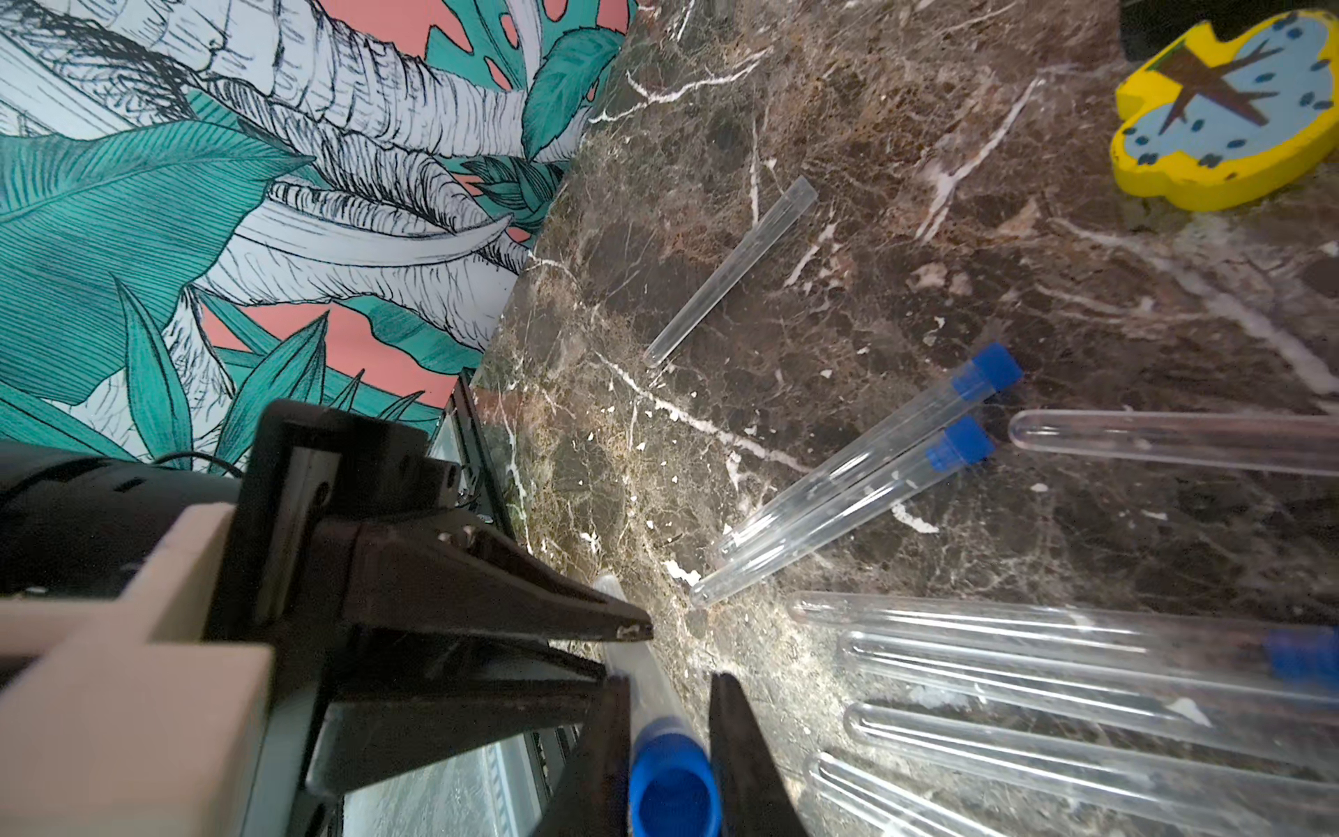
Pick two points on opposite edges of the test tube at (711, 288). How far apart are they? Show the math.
Physical size ≈ 15.3 cm
Edges: (644, 359), (810, 185)
Size in pixels = sqrt((810 - 644)^2 + (359 - 185)^2) = 240 px
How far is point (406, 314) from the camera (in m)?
0.617
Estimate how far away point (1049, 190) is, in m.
0.185
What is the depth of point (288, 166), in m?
0.493
